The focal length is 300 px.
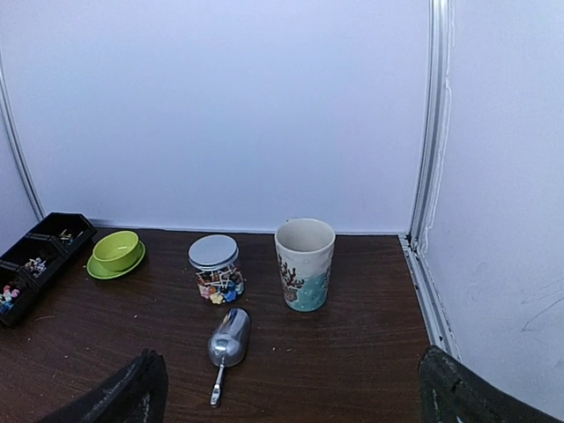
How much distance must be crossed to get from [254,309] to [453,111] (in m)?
0.52

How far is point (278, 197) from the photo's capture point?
690 millimetres

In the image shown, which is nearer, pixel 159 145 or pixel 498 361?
pixel 498 361

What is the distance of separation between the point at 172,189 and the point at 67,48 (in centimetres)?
49.1

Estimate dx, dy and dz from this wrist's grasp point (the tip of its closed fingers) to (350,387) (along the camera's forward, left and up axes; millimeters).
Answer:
(267, -87, -193)

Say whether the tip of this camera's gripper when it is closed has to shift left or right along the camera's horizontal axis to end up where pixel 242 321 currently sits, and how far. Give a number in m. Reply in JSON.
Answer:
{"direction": "left", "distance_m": 0.072}

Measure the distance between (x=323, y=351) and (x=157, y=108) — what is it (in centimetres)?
60.3

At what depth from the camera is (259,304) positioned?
1.672 ft

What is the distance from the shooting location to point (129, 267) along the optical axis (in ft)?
1.91

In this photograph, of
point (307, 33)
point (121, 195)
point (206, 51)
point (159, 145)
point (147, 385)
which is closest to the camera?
point (147, 385)

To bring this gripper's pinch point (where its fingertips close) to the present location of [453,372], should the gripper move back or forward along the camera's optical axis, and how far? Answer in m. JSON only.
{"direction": "back", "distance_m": 0.023}

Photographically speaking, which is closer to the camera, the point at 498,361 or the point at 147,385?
the point at 147,385

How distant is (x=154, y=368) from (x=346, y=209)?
0.63 metres

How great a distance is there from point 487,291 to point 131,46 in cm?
83.3

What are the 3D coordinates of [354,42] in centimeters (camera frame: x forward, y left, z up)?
(50.9, -13.3, 32.4)

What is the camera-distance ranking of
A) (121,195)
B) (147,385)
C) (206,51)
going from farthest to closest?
(121,195) → (206,51) → (147,385)

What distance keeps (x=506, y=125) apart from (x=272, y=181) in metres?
0.49

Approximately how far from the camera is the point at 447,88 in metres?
0.49

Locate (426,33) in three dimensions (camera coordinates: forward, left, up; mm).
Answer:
(477, -278, 348)

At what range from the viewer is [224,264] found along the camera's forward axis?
18.42 inches

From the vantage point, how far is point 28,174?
751 millimetres

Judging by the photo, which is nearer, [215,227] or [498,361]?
[498,361]

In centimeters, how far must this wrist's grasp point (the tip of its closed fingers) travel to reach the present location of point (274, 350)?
36.9

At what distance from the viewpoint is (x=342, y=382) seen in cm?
36.7

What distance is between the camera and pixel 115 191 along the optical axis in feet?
2.43

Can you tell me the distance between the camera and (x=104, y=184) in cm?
73.3

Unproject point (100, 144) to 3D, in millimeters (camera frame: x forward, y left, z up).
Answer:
(675, 491, 171)
